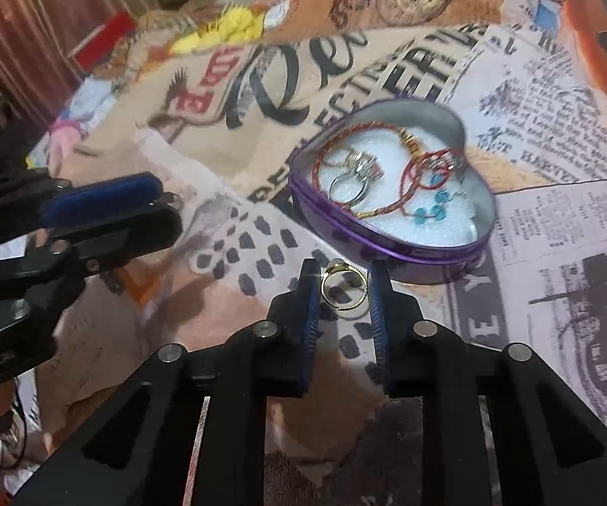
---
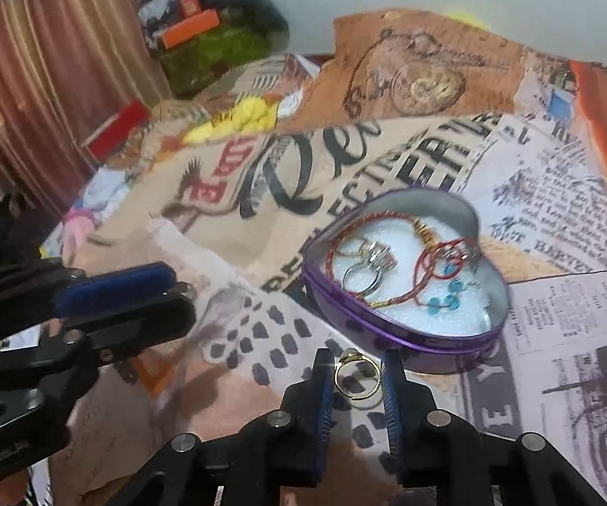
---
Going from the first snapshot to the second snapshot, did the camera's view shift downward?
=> no
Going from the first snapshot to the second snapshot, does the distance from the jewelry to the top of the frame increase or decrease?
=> increase
